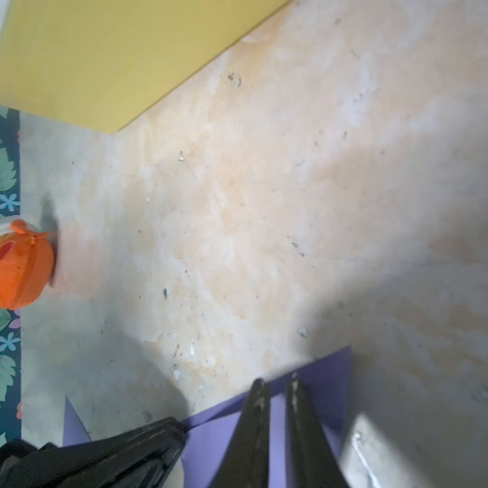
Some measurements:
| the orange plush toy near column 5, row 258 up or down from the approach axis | Down. |
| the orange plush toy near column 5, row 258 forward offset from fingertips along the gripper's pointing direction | 19 cm. |
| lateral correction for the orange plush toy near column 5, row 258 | Left. |
